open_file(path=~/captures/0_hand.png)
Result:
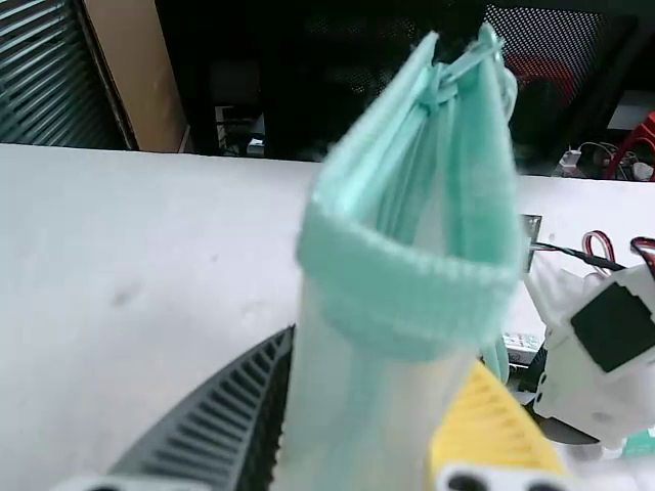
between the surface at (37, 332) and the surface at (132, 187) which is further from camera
The surface at (132, 187)
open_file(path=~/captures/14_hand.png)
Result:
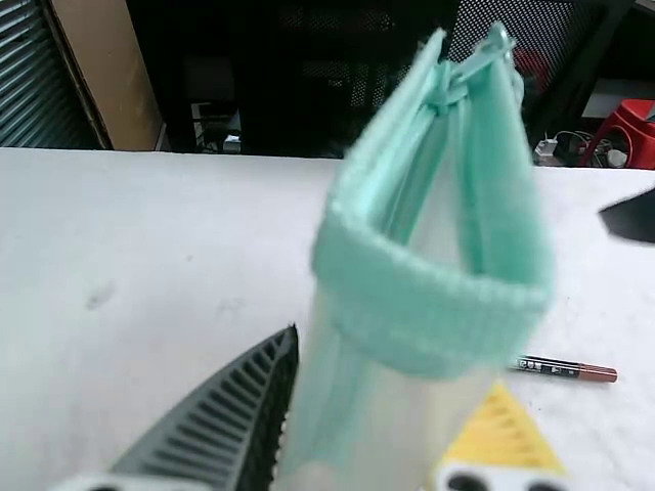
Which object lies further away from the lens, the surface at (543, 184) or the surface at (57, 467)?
The surface at (543, 184)
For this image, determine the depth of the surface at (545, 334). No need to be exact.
33 cm
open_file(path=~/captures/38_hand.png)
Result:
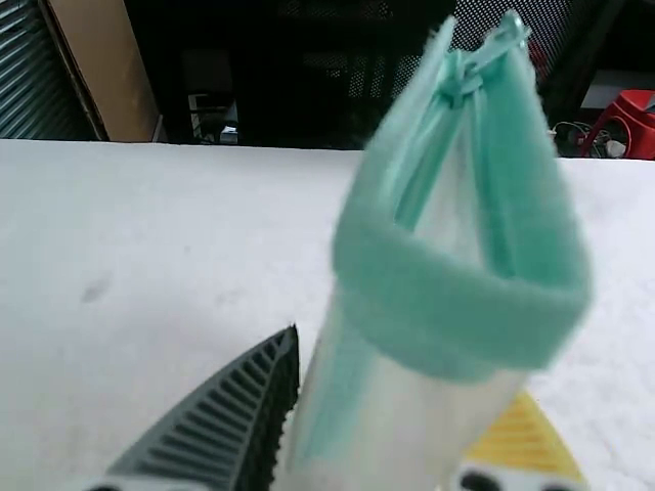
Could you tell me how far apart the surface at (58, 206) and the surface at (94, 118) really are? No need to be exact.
65 cm
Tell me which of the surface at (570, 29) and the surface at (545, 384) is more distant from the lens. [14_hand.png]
The surface at (570, 29)
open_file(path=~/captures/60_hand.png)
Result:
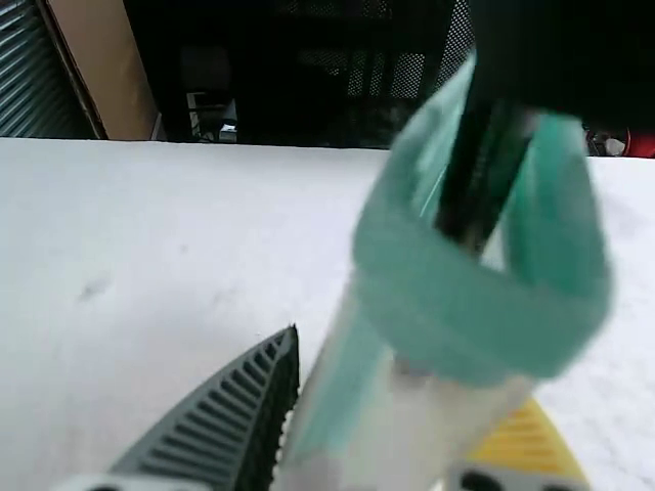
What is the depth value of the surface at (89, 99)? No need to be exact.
92 cm
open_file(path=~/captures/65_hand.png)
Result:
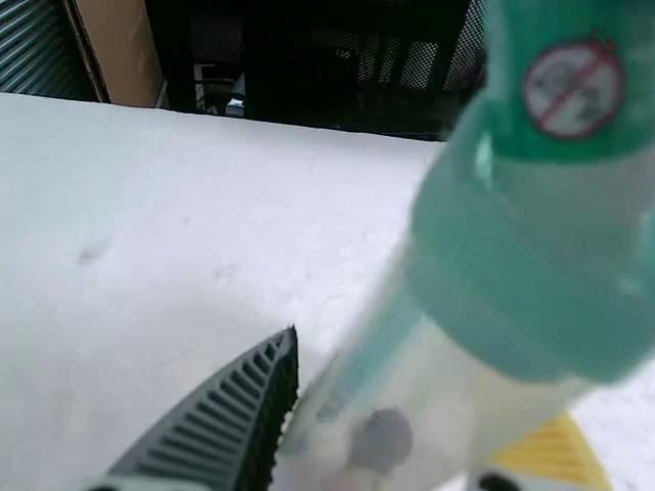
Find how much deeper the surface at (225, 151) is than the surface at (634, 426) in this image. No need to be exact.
15 cm
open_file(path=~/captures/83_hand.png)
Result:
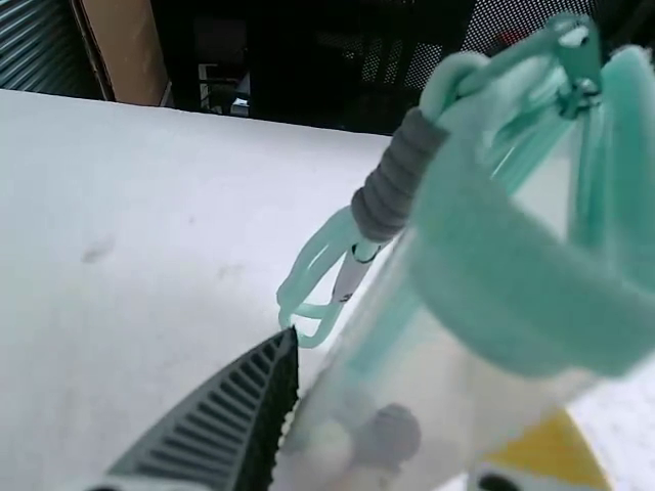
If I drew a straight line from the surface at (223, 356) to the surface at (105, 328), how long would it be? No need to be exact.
7 cm
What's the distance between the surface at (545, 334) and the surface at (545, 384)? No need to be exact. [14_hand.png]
5 cm
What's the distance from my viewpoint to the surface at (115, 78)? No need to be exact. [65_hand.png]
98 cm
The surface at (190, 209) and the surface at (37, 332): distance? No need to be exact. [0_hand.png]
16 cm
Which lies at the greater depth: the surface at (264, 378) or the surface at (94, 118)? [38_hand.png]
The surface at (94, 118)
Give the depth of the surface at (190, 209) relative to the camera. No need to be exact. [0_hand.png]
41 cm
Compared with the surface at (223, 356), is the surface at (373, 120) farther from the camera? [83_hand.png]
Yep
